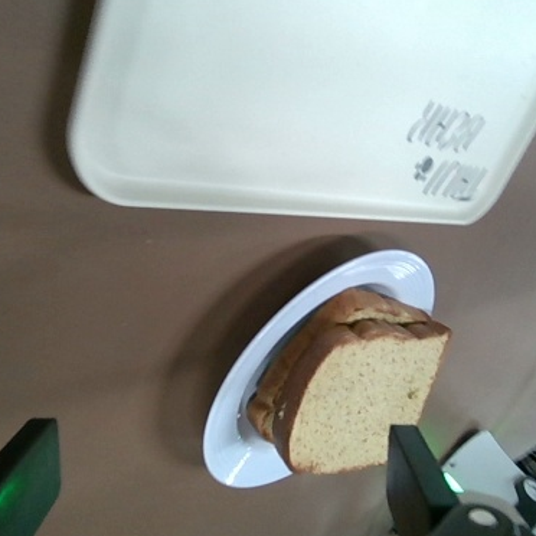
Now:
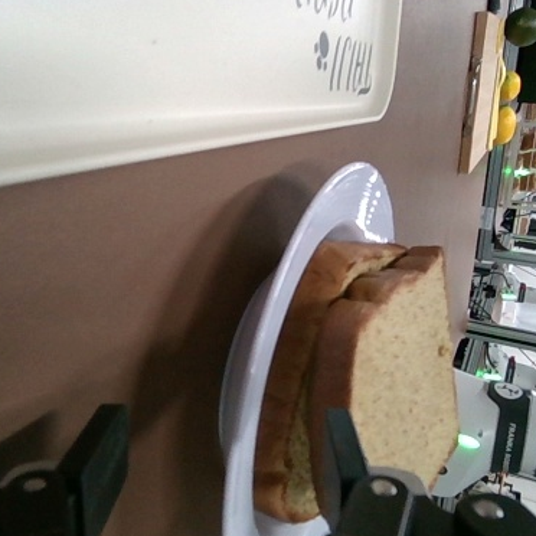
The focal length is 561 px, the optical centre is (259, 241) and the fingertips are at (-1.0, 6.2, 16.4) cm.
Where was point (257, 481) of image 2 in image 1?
[253, 402]
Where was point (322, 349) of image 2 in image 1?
[313, 345]
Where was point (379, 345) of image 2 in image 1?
[350, 361]
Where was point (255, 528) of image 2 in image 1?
[235, 421]
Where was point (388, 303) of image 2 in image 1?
[370, 341]
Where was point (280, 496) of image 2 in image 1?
[262, 417]
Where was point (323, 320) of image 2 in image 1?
[325, 331]
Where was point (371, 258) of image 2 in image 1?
[386, 312]
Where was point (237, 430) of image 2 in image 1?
[242, 359]
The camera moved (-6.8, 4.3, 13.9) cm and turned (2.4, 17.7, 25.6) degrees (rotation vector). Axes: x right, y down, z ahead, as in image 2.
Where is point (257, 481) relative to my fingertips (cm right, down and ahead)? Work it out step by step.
Same point in image 1: (253, 402)
Lens distortion: small
Corrected for the turn = (253, 402) rotated by (-2.4, -17.7, -25.6) degrees = (159, 458)
Disparity in x = 159 − 257 = -98 px
Pixels from centre = 159 − 259 = -100 px
Depth = (focal length × move right − pixels from centre × move ahead) / disparity = (561 × (-6.8) − (-100) × 13.9) / (-98) = (-3814.8 − (-1390)) / (-98) = -2424.8 / (-98) = 24.7 cm
Right of the camera = (x − centre x) × depth / focal length = (257 − 259) × 24.7 / 561 = -0.1 cm
Down from the camera = (y − centre y) × depth / focal length = (481 − 241) × 24.7 / 561 = 10.6 cm
From the fingertips = (right, down, depth) − fingertips = (-0.1, 10.6, 24.7) − (-1.0, 6.2, 16.4) = (0.9, 4.4, 8.3) cm
Between the fingers? no
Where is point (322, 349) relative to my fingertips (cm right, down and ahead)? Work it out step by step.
Same point in image 1: (313, 345)
Lens distortion: small
Corrected for the turn = (313, 345) rotated by (-2.4, -17.7, -25.6) degrees = (189, 374)
Disparity in x = 189 − 322 = -133 px
Pixels from centre = 189 − 259 = -70 px
Depth = (focal length × move right − pixels from centre × move ahead) / disparity = (561 × (-6.8) − (-70) × 13.9) / (-133) = (-3814.8 − (-973)) / (-133) = -2841.8 / (-133) = 21.4 cm
Right of the camera = (x − centre x) × depth / focal length = (322 − 259) × 21.4 / 561 = 2.4 cm
Down from the camera = (y − centre y) × depth / focal length = (349 − 241) × 21.4 / 561 = 4.1 cm
From the fingertips = (right, down, depth) − fingertips = (2.4, 4.1, 21.4) − (-1.0, 6.2, 16.4) = (3.4, -2.1, 5.0) cm
Between the fingers? no
